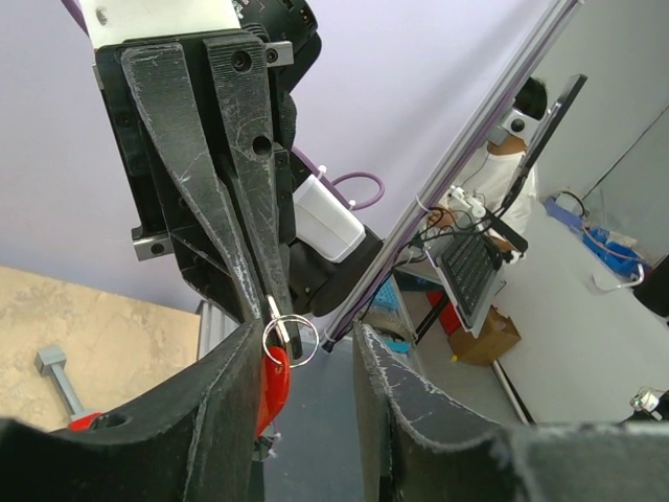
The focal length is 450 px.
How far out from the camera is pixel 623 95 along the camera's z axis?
102.25 inches

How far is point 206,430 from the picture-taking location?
0.255ft

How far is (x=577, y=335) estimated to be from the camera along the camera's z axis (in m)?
2.56

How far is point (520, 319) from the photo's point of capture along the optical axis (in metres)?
2.90

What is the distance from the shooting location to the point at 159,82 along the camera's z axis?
0.537 ft

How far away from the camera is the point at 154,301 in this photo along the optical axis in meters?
0.95

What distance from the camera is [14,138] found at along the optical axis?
28.17 inches

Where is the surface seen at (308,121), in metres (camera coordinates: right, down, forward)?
(-0.044, -0.219, 0.765)

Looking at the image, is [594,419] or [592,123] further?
[592,123]

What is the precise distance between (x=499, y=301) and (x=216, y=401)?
3210 mm

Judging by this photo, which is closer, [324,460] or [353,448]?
[324,460]

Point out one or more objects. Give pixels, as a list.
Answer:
- keyring [292, 339]

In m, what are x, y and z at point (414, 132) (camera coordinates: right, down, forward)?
(0.143, -0.212, 0.806)

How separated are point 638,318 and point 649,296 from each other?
0.488ft

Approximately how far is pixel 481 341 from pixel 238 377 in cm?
290.3

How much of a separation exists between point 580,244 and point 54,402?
9.110 ft

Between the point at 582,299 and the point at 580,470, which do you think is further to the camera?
the point at 582,299

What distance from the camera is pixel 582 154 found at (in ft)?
9.16
